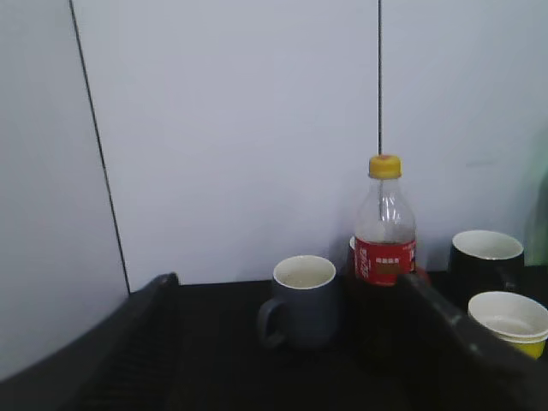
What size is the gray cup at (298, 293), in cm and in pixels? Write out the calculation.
True span ~ 11.1 cm
Opposite edges: (298, 256), (298, 348)
Span in the image = 348 - 256 = 92 px
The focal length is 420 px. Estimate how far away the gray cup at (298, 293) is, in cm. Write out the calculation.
Depth = focal length * true span / span in the image = 420 * 11.1 / 92 = 50.7 cm
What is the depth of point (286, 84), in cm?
57.5
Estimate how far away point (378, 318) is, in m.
0.43
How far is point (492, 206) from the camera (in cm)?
61.1
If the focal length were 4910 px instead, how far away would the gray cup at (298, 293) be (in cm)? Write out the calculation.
Depth = focal length * true span / span in the image = 4910 * 11.1 / 92 = 592.4 cm
